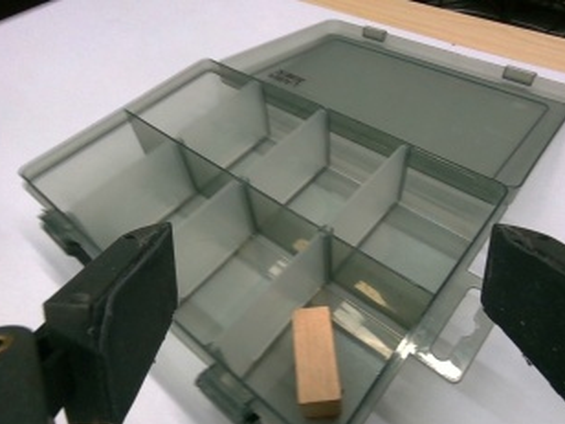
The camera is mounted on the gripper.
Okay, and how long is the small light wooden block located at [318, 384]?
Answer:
Around 39 millimetres
